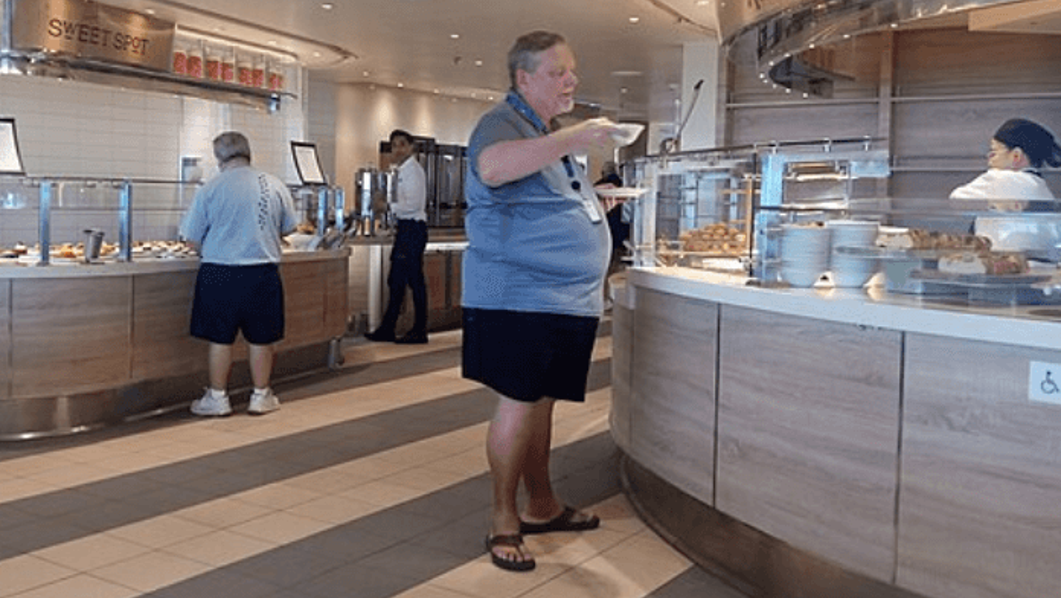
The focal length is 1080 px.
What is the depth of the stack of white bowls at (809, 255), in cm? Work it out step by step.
Edges: (805, 225), (805, 287)
Physical size ≈ 19.3 cm
Size in pixels = 287 - 225 = 62 px
Distance = focal length × physical size / size in pixels = 1080 × 19.3 / 62 = 336.2 cm
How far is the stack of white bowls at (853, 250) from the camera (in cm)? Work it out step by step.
Edges: (853, 220), (853, 288)
Physical size ≈ 20.6 cm
Size in pixels = 288 - 220 = 68 px
Distance = focal length × physical size / size in pixels = 1080 × 20.6 / 68 = 327.2 cm
